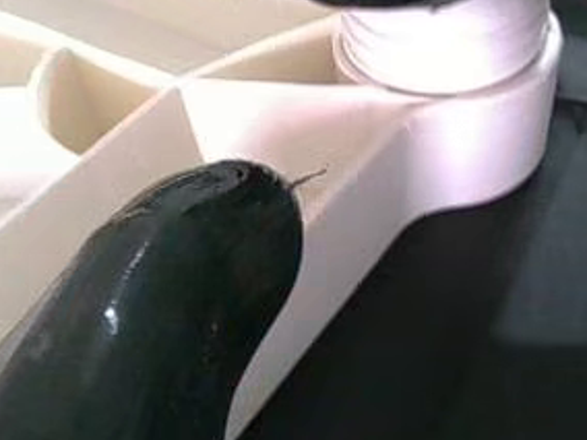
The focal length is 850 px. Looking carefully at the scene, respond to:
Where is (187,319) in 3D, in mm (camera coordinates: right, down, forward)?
(-9, 8, 75)

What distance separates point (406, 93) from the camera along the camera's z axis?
7.27 inches

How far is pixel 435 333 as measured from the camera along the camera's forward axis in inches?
7.35

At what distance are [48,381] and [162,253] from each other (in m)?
0.016

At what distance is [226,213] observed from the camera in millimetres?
86

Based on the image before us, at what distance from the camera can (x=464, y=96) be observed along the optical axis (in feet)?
0.603

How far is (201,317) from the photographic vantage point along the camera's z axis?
0.251 feet

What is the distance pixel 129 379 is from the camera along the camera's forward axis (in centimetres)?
6.7

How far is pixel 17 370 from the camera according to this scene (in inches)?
2.60

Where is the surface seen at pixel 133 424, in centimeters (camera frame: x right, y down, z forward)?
(-1.1, 1.5, 6.5)

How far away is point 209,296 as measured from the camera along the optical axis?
0.078m

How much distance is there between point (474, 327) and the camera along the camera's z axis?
186 mm

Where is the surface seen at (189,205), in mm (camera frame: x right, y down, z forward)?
(-10, -2, 85)
